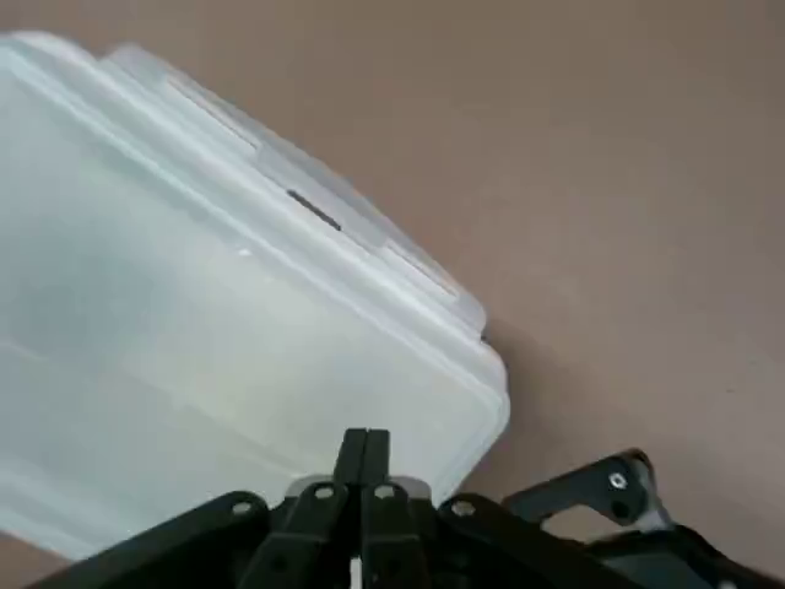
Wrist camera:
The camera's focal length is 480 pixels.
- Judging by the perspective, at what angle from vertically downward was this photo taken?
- around 15°
